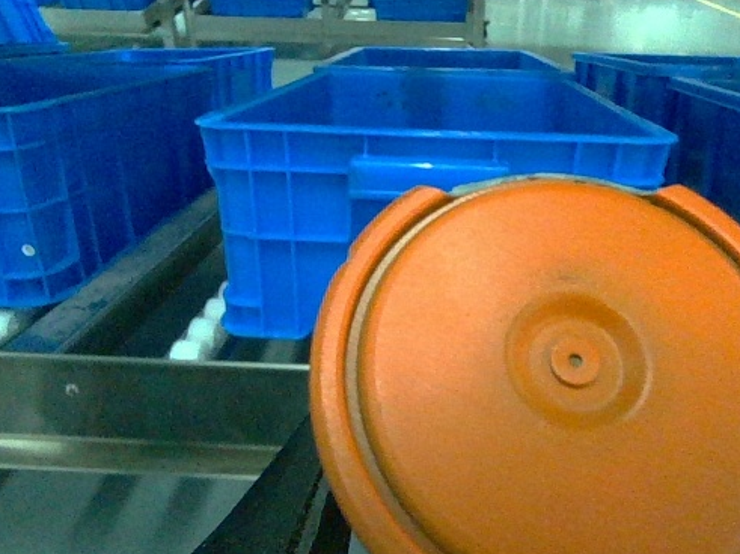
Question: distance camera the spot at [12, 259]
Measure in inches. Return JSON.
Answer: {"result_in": 19.7}

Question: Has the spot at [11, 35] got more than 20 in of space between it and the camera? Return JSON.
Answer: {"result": true}

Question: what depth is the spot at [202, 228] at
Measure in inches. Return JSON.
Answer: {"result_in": 25.7}

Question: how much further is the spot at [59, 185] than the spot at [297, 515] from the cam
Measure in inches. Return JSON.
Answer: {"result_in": 17.5}

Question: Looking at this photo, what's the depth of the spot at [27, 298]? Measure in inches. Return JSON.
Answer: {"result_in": 20.0}

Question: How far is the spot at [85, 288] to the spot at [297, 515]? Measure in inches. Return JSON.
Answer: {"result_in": 19.3}

